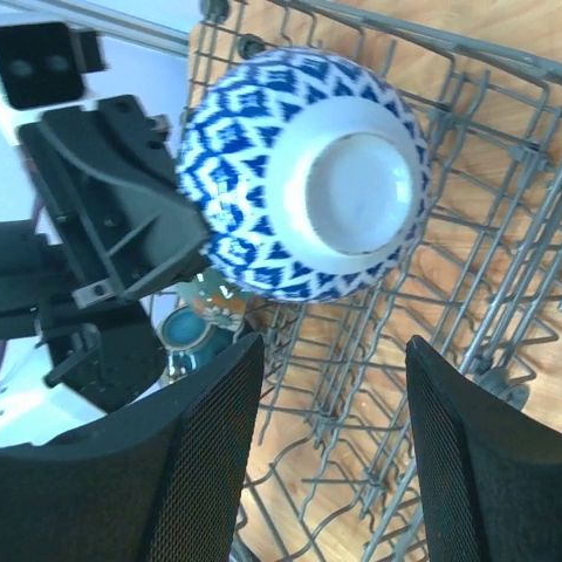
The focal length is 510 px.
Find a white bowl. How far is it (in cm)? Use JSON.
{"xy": [305, 166], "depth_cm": 17.9}
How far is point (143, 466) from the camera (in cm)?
6.3
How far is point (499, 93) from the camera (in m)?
0.344
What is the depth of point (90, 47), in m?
0.277
